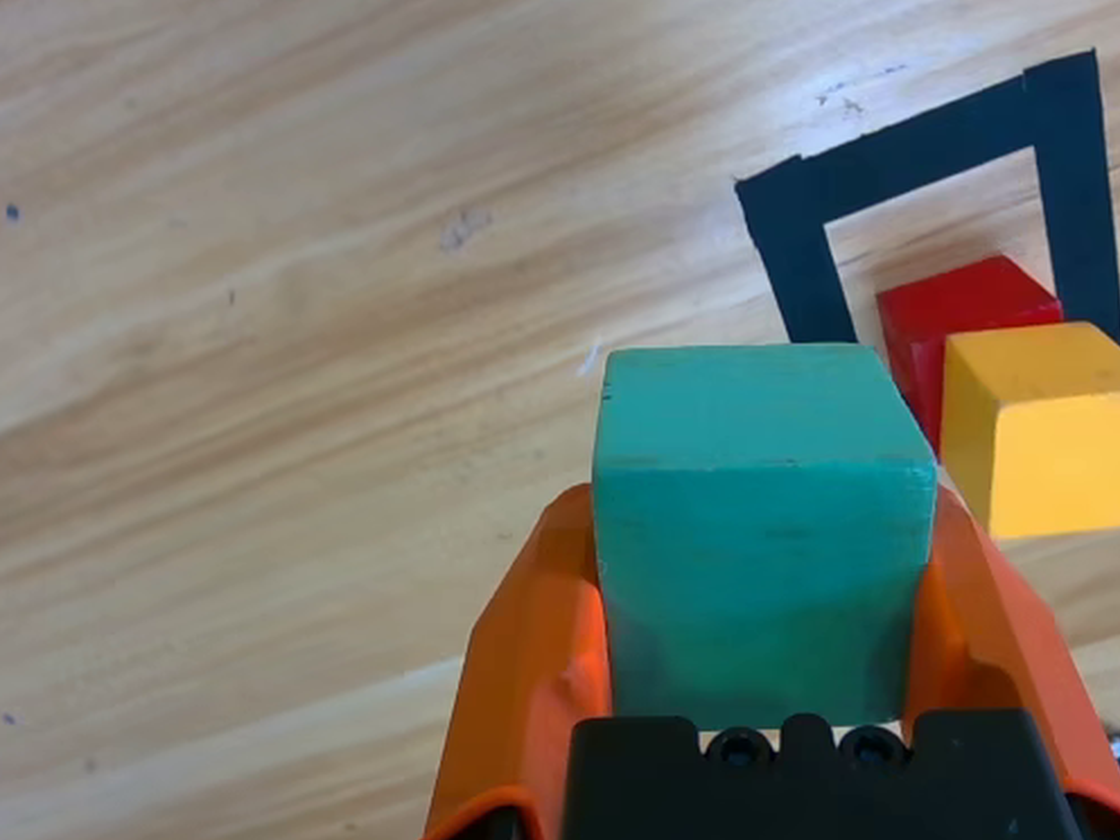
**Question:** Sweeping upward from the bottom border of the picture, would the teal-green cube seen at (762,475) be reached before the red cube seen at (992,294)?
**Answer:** Yes.

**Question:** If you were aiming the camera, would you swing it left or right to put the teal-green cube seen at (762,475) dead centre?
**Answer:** Right.

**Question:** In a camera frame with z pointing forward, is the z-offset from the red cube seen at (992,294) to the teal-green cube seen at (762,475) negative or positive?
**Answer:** Negative.

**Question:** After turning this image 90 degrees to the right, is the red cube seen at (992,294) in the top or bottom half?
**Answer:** Bottom.

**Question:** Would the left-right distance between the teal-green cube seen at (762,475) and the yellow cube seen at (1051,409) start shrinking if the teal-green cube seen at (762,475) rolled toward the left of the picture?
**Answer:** No.

